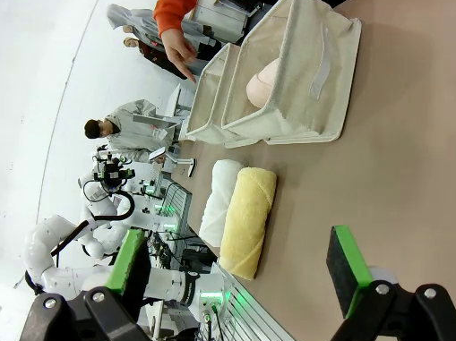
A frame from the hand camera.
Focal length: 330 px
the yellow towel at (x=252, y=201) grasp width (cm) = 7
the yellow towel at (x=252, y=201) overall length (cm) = 21
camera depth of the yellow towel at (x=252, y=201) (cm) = 61
